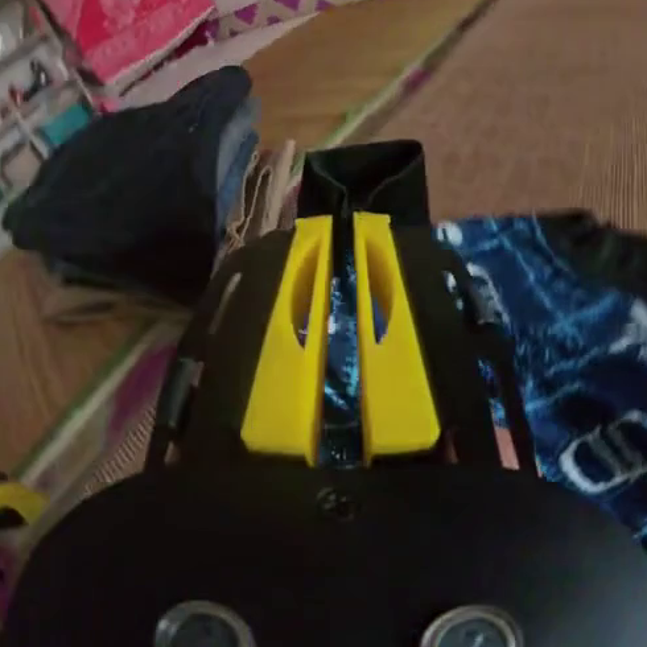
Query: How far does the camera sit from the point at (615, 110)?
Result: 14.0 in
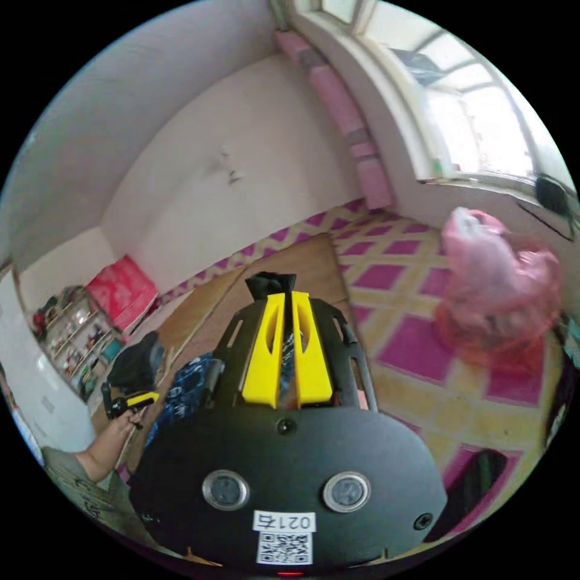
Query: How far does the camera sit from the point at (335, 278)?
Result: 31.2 in
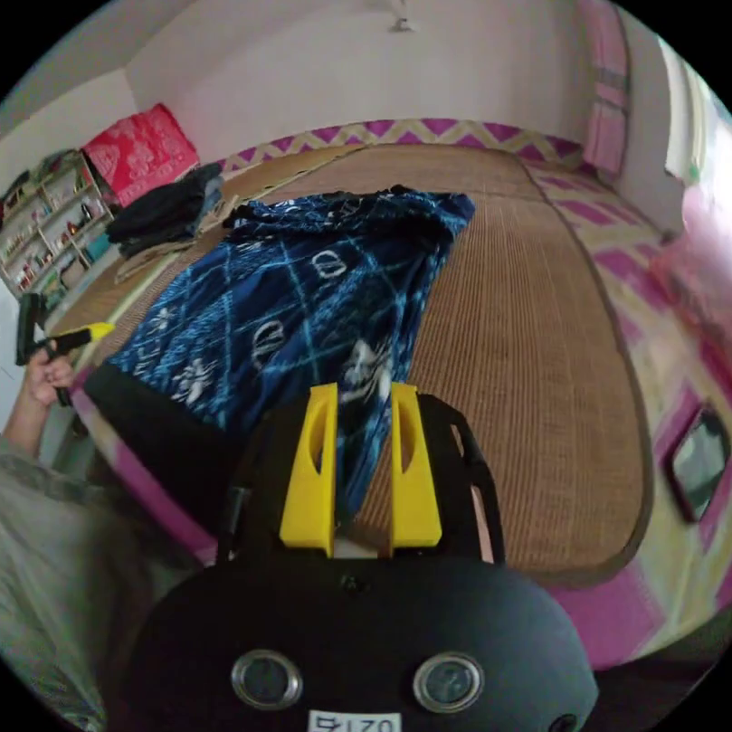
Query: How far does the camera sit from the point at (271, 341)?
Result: 11.7 in
